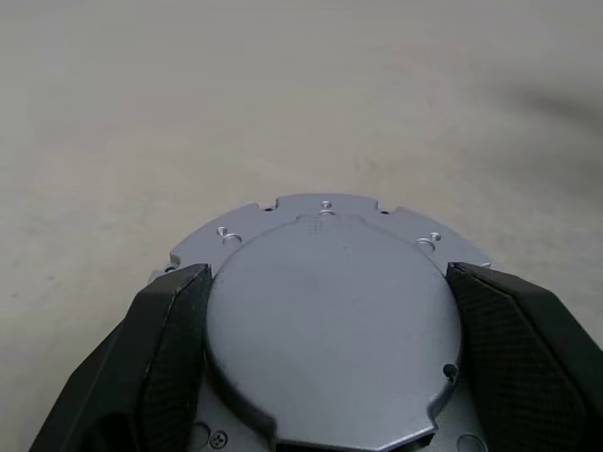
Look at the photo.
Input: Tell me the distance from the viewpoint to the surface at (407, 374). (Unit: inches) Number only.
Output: 3.1
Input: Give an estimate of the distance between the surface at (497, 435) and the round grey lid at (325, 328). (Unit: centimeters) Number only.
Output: 3.4
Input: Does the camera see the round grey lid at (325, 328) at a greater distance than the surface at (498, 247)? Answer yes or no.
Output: no
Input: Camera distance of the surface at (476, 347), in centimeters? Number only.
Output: 8.4
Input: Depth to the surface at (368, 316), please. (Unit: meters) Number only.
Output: 0.086
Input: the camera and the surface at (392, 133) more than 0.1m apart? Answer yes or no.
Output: yes
